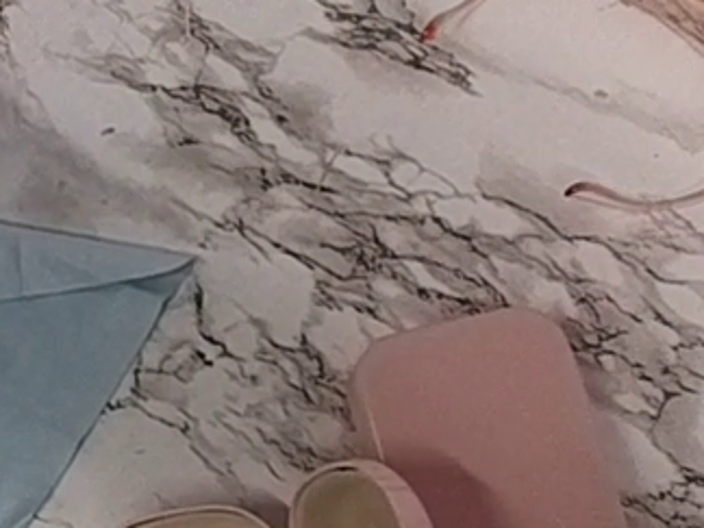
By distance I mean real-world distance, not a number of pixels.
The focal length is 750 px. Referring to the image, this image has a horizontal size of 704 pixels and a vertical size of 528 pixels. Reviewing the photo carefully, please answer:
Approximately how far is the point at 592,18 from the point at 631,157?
0.073 m

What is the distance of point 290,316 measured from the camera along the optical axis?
25.0 cm

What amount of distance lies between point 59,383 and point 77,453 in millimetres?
25

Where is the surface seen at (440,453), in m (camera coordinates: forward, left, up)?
(0.203, -0.025, -0.051)

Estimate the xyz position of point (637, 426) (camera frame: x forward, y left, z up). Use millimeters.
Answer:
(244, -100, -53)

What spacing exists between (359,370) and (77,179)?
133mm

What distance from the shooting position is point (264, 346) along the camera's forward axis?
24.5 centimetres

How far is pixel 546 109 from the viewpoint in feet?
0.965

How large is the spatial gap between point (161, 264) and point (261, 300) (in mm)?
37

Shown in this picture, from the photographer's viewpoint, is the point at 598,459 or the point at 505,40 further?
the point at 505,40

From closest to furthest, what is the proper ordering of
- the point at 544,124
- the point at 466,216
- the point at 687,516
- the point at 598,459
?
the point at 598,459
the point at 687,516
the point at 466,216
the point at 544,124

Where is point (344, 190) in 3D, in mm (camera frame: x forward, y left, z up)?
(272, 3, 27)

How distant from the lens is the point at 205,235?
260 mm

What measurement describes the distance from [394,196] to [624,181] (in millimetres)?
94

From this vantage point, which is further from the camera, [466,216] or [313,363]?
[466,216]

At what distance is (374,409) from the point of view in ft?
0.676

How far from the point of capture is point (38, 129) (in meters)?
0.274

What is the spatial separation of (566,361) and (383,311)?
0.065m

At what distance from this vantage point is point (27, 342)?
0.782ft

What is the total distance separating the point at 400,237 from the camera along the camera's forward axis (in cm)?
26.6

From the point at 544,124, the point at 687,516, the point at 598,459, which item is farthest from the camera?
the point at 544,124

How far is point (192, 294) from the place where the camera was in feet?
0.822

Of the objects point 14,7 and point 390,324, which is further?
point 14,7
